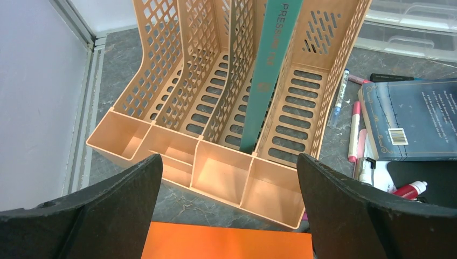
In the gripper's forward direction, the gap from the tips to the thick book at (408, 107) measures 20.2 centimetres.
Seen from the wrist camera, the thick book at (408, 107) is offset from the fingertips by 31.0 centimetres to the right.
